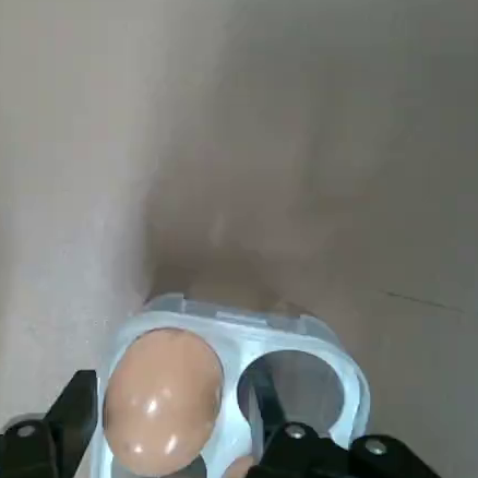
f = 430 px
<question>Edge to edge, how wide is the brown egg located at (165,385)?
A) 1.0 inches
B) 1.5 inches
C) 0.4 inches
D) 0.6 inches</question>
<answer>B</answer>
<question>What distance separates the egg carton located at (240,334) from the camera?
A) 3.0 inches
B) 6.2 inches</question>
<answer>B</answer>
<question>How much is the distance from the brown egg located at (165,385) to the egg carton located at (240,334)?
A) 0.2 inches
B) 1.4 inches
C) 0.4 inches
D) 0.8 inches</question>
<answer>B</answer>
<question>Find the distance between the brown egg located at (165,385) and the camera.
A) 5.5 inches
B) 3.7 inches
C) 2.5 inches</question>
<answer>A</answer>
